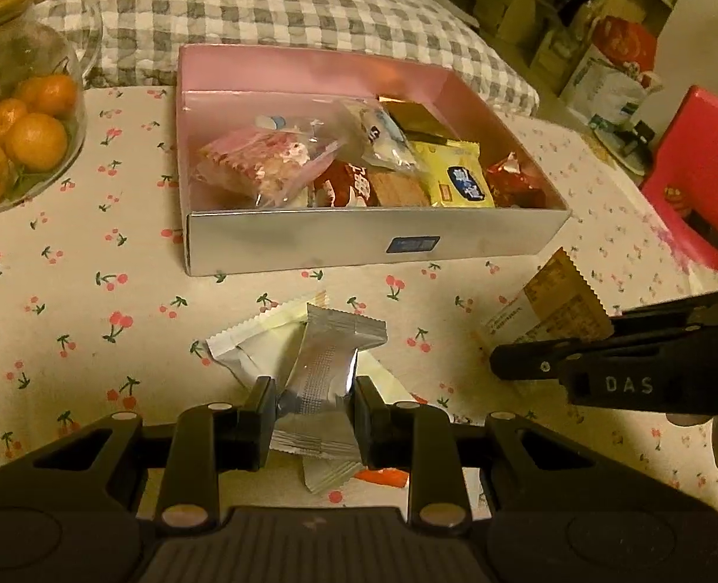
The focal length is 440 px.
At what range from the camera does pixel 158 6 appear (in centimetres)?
28.1

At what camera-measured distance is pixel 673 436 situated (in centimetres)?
25.1

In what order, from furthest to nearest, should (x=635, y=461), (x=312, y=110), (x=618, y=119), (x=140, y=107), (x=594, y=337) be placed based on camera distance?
(x=618, y=119), (x=312, y=110), (x=140, y=107), (x=635, y=461), (x=594, y=337)

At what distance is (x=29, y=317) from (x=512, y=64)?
6.892 feet

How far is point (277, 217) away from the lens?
0.200 metres

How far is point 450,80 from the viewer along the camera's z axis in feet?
1.252

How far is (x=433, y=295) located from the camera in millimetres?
257

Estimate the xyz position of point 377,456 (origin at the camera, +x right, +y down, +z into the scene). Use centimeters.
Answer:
(0.5, 3.9, 10.0)

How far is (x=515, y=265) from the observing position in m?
0.297

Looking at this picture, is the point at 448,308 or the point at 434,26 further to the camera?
the point at 434,26

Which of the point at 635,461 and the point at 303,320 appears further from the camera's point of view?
the point at 635,461

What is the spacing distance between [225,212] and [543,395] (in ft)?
0.657

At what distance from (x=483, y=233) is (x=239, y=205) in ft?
0.485

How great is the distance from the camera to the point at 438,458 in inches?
3.09

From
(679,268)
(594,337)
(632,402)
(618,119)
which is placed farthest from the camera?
(618,119)

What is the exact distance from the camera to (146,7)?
276 mm

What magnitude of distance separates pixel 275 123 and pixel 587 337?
233mm

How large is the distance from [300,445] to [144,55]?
0.326 meters

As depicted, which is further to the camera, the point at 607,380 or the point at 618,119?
the point at 618,119

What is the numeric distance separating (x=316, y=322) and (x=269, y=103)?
0.791ft

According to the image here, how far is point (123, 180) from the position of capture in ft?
0.796

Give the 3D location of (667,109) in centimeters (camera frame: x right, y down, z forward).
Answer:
(126.9, -71.6, 132.7)

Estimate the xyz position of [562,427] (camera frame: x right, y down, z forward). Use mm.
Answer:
(120, 78, 227)
